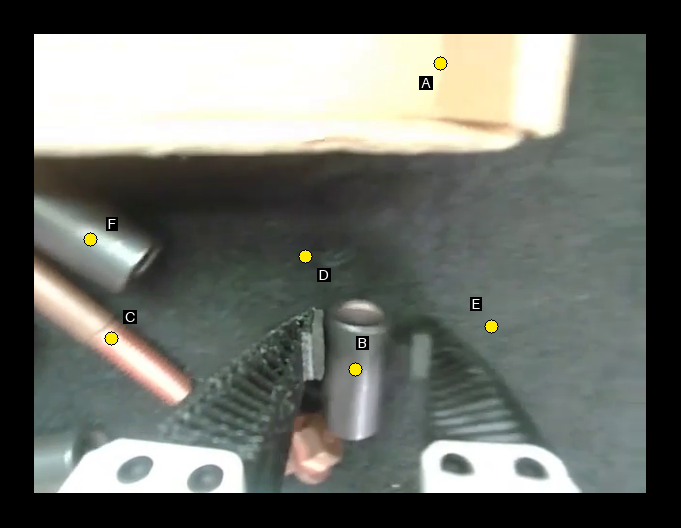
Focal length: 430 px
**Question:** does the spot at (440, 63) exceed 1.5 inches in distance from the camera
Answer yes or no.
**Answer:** Yes.

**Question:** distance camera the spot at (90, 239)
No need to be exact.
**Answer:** 4 inches.

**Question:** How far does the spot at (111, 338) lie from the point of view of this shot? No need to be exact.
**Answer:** 5 inches.

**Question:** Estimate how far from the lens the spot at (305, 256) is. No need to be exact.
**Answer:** 5 inches.

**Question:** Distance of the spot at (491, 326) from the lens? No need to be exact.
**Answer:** 5 inches.

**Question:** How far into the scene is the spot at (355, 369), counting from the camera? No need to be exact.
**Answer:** 4 inches.

